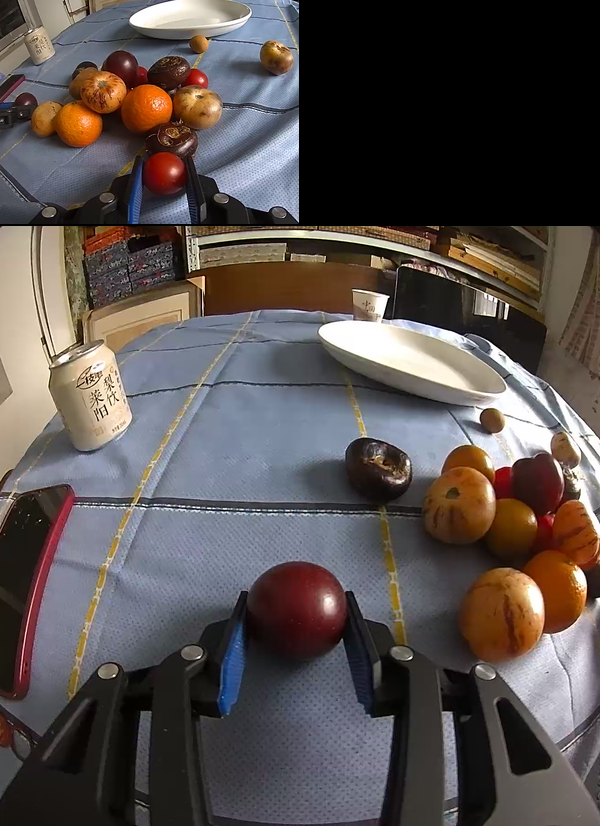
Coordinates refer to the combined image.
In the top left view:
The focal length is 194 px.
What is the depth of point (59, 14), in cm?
128.7
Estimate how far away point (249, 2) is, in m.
0.511
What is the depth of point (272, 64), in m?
0.204
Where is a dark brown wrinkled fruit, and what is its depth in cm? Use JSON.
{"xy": [172, 138], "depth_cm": 14.5}
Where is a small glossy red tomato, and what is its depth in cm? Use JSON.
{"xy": [164, 173], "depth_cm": 10.4}
